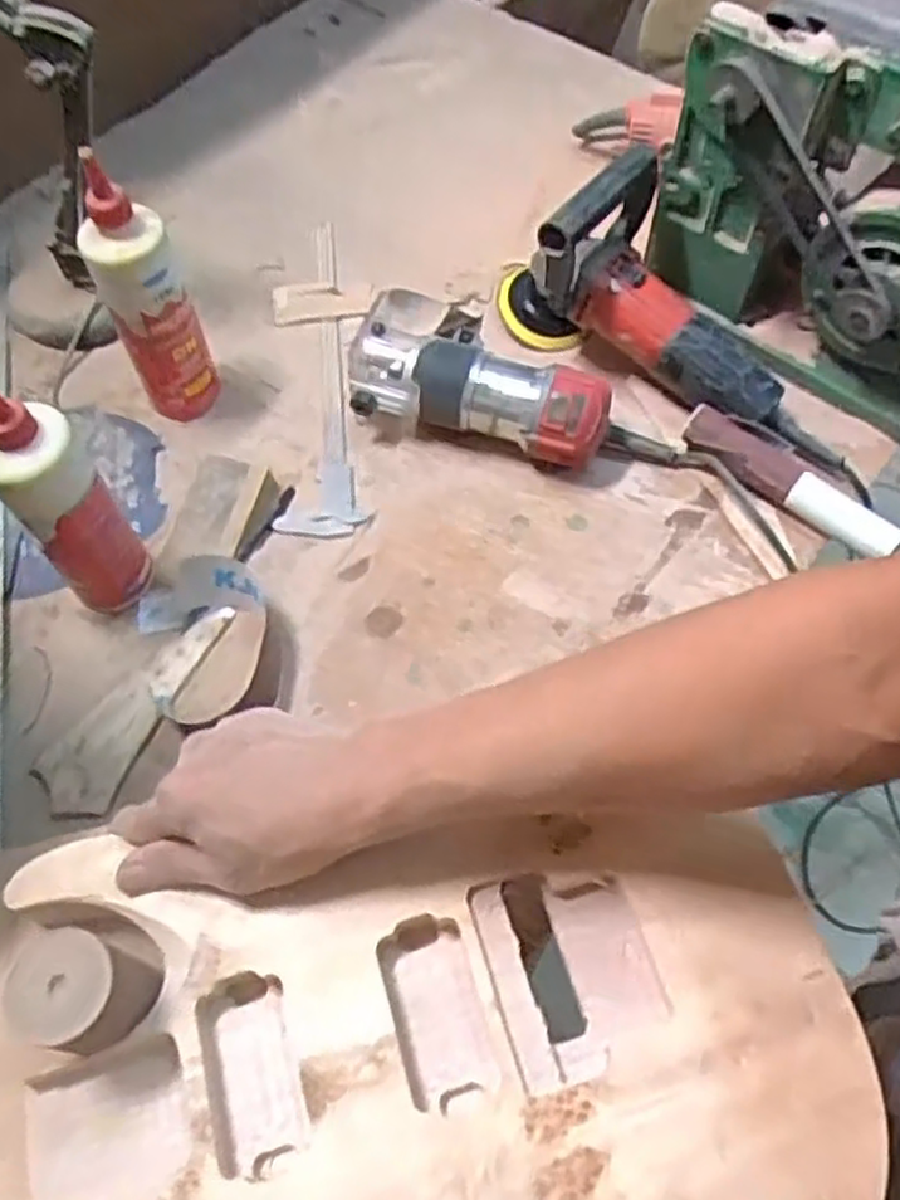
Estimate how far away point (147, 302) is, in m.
0.709
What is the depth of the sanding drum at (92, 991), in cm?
43.1
